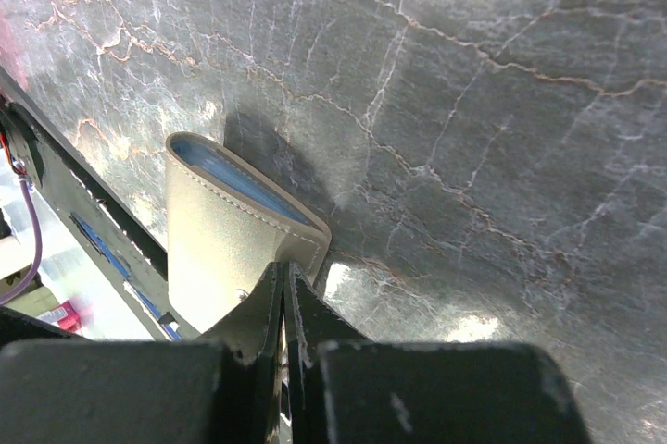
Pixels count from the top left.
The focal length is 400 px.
Left or right: which way must the jaws travel to line up with the card holder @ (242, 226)?
My answer: left.
From the tips of the fingers, how far forward along the approach axis is the card holder?
It's 12 mm.
